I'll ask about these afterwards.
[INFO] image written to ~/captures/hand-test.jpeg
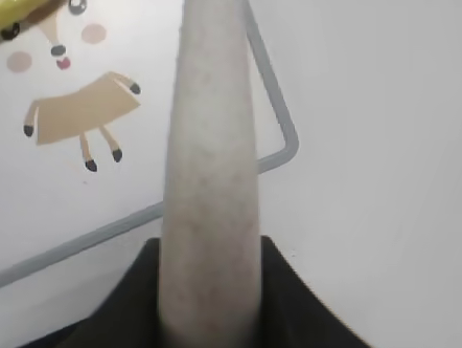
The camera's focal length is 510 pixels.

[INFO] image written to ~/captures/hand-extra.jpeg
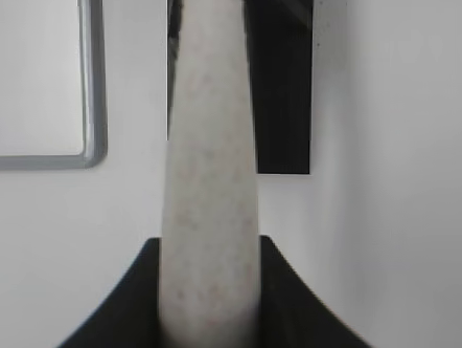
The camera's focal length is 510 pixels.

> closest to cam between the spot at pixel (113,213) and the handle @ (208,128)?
the handle @ (208,128)
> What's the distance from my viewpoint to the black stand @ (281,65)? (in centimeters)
27.6 centimeters
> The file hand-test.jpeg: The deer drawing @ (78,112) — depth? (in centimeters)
28.7 centimeters
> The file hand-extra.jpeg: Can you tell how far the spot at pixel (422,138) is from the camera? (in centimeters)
27.6 centimeters
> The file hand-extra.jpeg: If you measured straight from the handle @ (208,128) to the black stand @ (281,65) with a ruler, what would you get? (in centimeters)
19.4 centimeters
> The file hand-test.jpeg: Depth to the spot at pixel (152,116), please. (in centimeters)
29.3 centimeters
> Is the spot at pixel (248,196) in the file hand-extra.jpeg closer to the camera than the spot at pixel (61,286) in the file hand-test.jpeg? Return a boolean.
true
